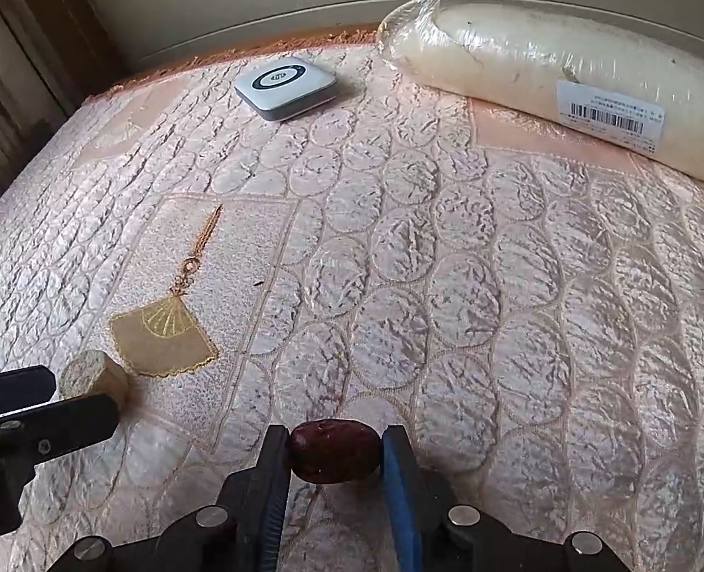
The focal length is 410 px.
Query: Along the viewing direction, how far away is the spot at pixel (x=628, y=452)?
1) 0.07 metres
2) 0.11 metres
Result: 2
Query: Along the viewing direction, how far away is the long plastic-wrapped white radish at pixel (x=524, y=64)?
1) 0.19 metres
2) 0.83 metres
3) 0.39 metres
Result: 1
Query: Along the viewing direction, how far away is the spot at pixel (x=71, y=257)?
1) 0.15 metres
2) 0.24 metres
Result: 2
